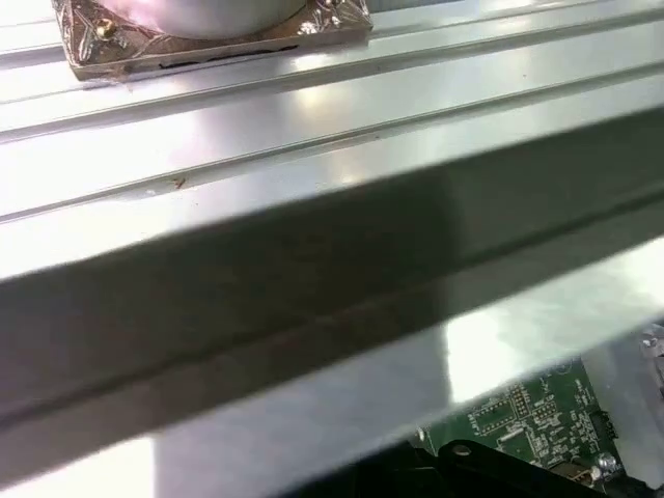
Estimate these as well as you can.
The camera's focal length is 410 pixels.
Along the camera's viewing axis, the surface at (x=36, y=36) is 20 centimetres out.
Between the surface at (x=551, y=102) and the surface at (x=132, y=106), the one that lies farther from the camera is the surface at (x=551, y=102).
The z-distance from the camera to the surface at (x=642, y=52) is 29 centimetres.
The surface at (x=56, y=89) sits 20 centimetres from the camera.
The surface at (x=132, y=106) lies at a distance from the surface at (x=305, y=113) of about 9 centimetres.
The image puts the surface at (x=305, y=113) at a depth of 23 centimetres.
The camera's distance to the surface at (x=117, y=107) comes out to 21 centimetres.
